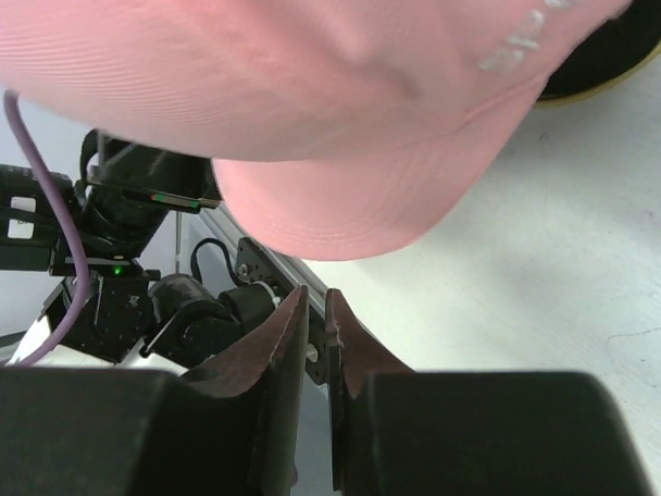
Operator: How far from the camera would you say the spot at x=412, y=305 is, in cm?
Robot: 32.8 centimetres
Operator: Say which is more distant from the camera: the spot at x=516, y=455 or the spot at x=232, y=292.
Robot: The spot at x=232, y=292
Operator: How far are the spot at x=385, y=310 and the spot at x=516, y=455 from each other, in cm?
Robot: 32.8 centimetres
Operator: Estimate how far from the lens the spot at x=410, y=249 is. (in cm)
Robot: 32.0 centimetres
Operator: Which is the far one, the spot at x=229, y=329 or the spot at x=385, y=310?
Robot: The spot at x=229, y=329
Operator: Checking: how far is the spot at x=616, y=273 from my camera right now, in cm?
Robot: 21.2 centimetres
